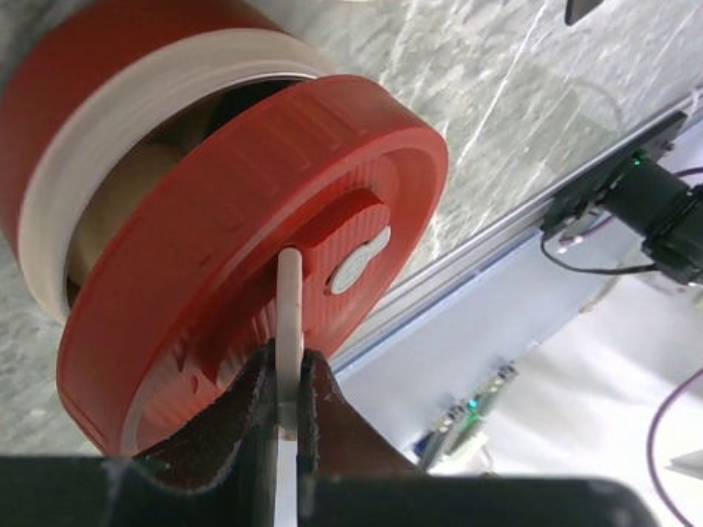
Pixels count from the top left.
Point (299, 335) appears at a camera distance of 0.124 m.
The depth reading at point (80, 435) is 0.299 m.
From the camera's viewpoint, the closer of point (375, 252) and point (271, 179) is point (271, 179).
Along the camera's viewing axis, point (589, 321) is 1.302 m out.
